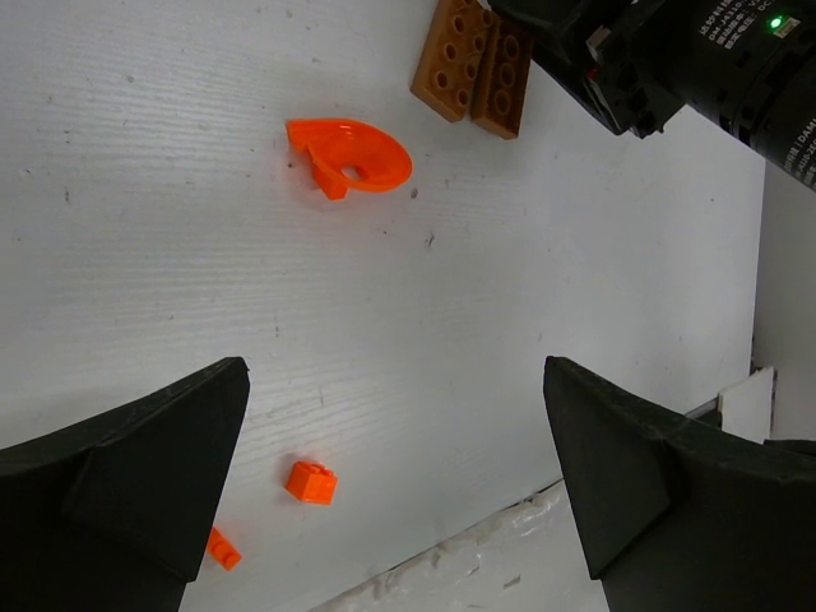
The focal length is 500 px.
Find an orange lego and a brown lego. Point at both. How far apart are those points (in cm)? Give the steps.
Orange lego: at (313, 483), depth: about 22.4 cm
Brown lego: at (460, 26), depth: about 25.8 cm
Offset in the image plane: about 23.7 cm
Depth offset = 25.8 - 22.4 = 3.4 cm
Total distance = sqrt(offset in the image plane^2 + depth offset^2) = sqrt(23.7^2 + 3.4^2) = 23.9 cm
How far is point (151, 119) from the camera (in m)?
0.181
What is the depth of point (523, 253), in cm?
32.5
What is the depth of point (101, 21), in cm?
16.8
